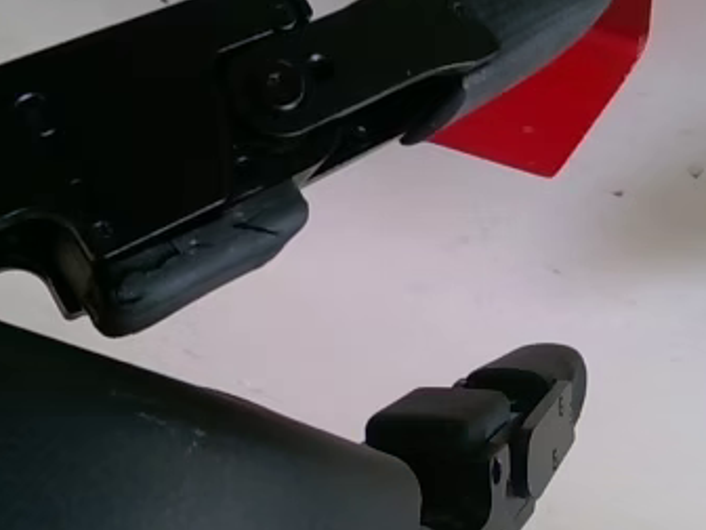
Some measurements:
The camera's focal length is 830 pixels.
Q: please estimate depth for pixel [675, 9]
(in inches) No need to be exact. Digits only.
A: 8
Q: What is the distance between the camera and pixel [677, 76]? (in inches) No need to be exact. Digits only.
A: 9
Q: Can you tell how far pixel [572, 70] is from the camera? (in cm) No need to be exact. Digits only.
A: 16
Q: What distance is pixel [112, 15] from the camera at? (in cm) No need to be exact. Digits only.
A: 25
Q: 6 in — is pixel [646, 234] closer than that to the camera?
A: No
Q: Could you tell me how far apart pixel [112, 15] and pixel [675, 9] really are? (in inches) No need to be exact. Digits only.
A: 6
